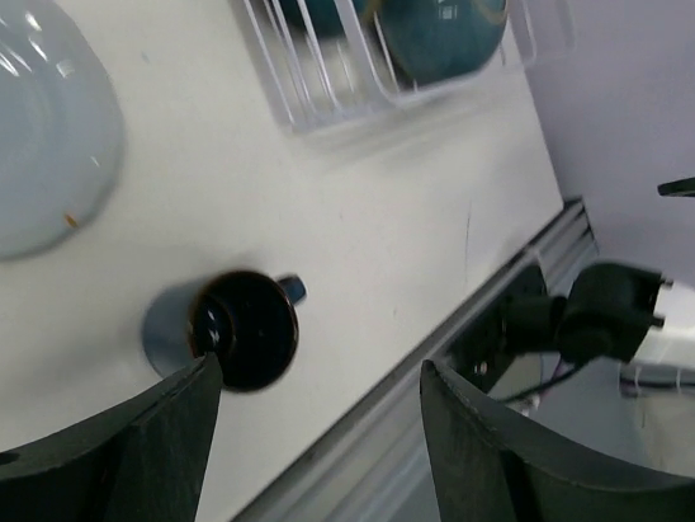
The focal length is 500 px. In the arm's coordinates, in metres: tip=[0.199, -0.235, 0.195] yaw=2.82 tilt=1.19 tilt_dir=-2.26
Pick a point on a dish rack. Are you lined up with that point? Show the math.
Dish rack: pixel (324, 81)
Spot straight below the gripper: (118, 374)
Gap right in the image ≈ 0.138 m
Gap up in the image ≈ 0.241 m
Image right, in the arm's axes = (cos(yaw), sin(yaw)) = (cos(2.82), sin(2.82)) = (-0.949, 0.316)
Image up, in the arm's axes = (-sin(yaw), cos(yaw)) = (-0.316, -0.949)
Move = gap right × image right + gap up × image up = 0.138 × (-0.949, 0.316) + 0.241 × (-0.316, -0.949) = (-0.207, -0.185) m
Goal = tip + move = (0.199, -0.235) + (-0.207, -0.185) = (-0.008, -0.420) m
Length of the move = √((-0.207)² + (-0.185)²) = 0.278 m
Lined up (within 0.02 m)? 0.278 ≥ 0.02, so no
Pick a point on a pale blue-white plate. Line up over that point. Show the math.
Pale blue-white plate: pixel (28, 121)
Spot straight below the gripper: (118, 374)
Gap right in the image ≈ -0.060 m
Gap up in the image ≈ 0.127 m
Image right, in the arm's axes = (cos(yaw), sin(yaw)) = (cos(2.82), sin(2.82)) = (-0.949, 0.316)
Image up, in the arm's axes = (-sin(yaw), cos(yaw)) = (-0.316, -0.949)
Move = gap right × image right + gap up × image up = -0.060 × (-0.949, 0.316) + 0.127 × (-0.316, -0.949) = (0.017, -0.139) m
Goal = tip + move = (0.199, -0.235) + (0.017, -0.139) = (0.216, -0.374) m
Length of the move = √(0.017² + (-0.139)²) = 0.140 m
Already lined up (within 0.02 m)? 0.140 ≥ 0.02, so no
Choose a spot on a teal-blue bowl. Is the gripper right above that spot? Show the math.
Teal-blue bowl: pixel (436, 38)
Spot straight below the gripper: (118, 374)
Gap right in the image ≈ 0.214 m
Gap up in the image ≈ 0.288 m
Image right, in the arm's axes = (cos(yaw), sin(yaw)) = (cos(2.82), sin(2.82)) = (-0.949, 0.316)
Image up, in the arm's axes = (-sin(yaw), cos(yaw)) = (-0.316, -0.949)
Move = gap right × image right + gap up × image up = 0.214 × (-0.949, 0.316) + 0.288 × (-0.316, -0.949) = (-0.294, -0.206) m
Goal = tip + move = (0.199, -0.235) + (-0.294, -0.206) = (-0.095, -0.441) m
Length of the move = √((-0.294)² + (-0.206)²) = 0.359 m
Lined up (within 0.02 m)? 0.359 ≥ 0.02, so no
